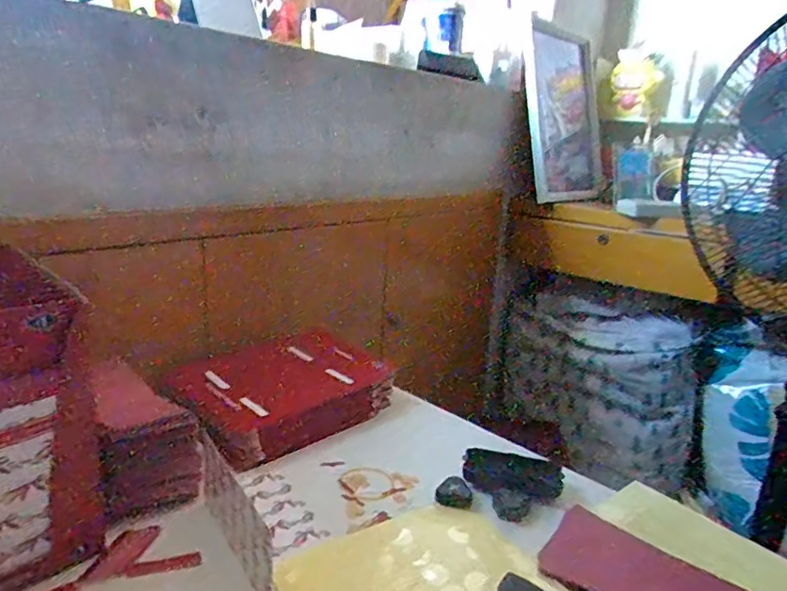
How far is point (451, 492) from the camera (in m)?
0.594
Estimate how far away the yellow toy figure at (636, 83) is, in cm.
154.2
